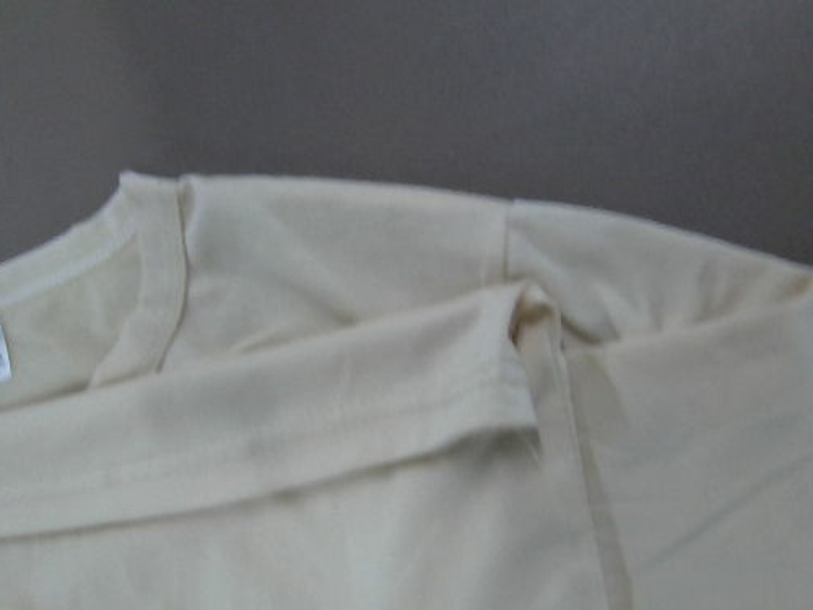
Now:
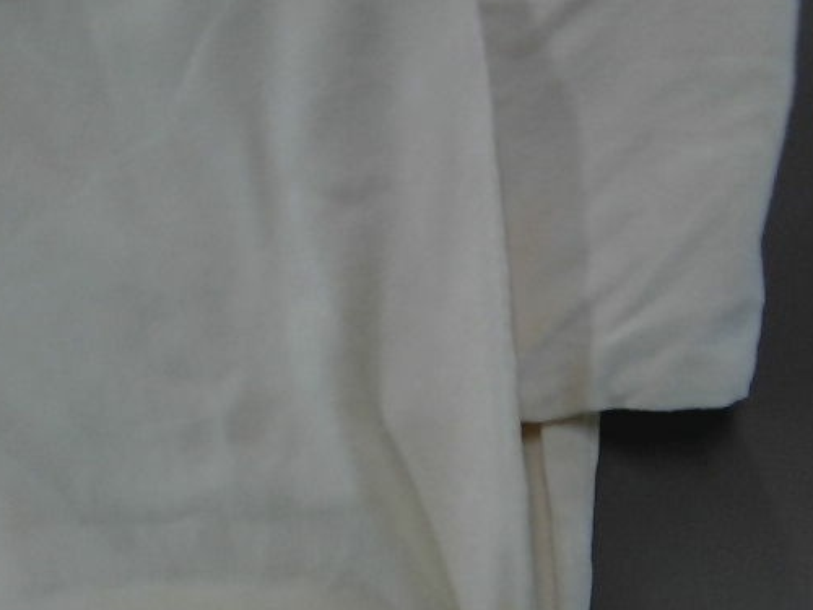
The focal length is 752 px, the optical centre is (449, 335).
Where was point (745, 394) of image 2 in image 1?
out of view
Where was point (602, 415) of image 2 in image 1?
out of view
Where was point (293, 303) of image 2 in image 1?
out of view
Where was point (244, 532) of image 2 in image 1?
out of view
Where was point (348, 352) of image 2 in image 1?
out of view
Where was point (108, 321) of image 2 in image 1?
out of view
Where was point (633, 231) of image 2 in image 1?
out of view
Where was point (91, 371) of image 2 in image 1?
out of view
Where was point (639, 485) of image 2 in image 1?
out of view
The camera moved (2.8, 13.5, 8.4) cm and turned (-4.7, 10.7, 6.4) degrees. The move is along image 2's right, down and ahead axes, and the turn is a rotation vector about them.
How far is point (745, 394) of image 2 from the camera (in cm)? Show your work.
Same point in image 1: out of view, so can't triangulate
Estimated depth ≈ 15.5 cm
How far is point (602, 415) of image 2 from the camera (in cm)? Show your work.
Same point in image 1: out of view, so can't triangulate
Estimated depth ≈ 16.0 cm
